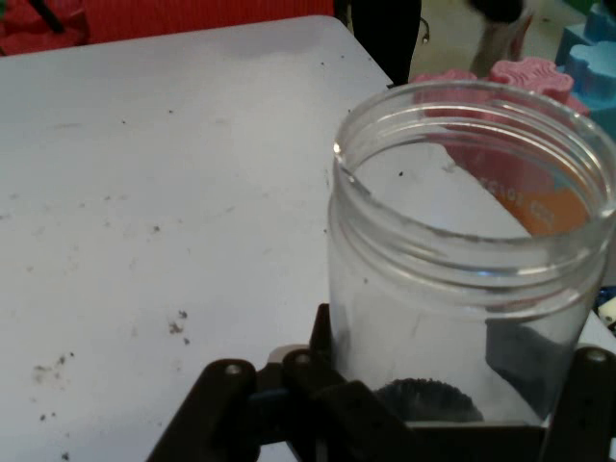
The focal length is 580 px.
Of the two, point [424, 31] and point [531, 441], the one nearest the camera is point [531, 441].
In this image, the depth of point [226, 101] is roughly 21.4in.
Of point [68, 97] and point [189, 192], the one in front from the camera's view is point [189, 192].
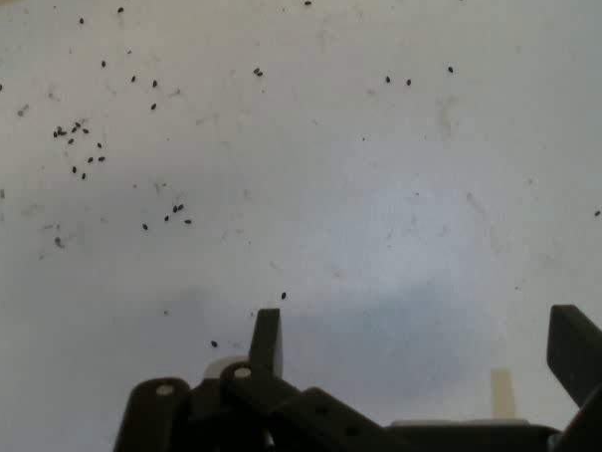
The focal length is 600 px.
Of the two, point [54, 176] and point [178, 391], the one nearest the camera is point [178, 391].
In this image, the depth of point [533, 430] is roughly 4.3in.
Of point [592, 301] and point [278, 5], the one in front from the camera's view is point [592, 301].
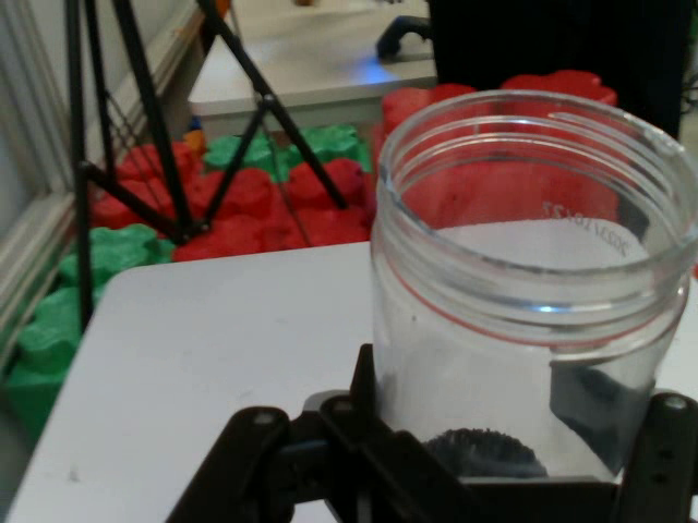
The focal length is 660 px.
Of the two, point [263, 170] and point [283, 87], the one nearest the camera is point [263, 170].
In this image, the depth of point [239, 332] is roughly 25.1in.
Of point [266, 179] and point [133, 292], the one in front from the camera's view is point [133, 292].
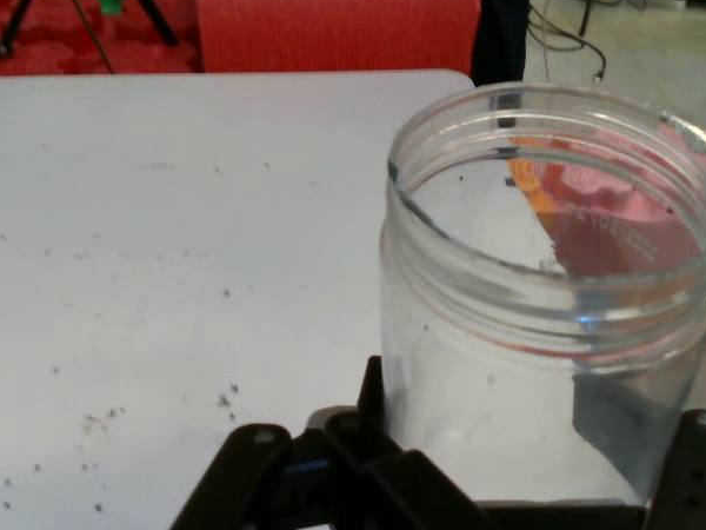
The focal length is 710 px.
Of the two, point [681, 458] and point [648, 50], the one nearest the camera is point [681, 458].
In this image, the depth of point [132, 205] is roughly 22.3in.
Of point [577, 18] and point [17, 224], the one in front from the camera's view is point [17, 224].
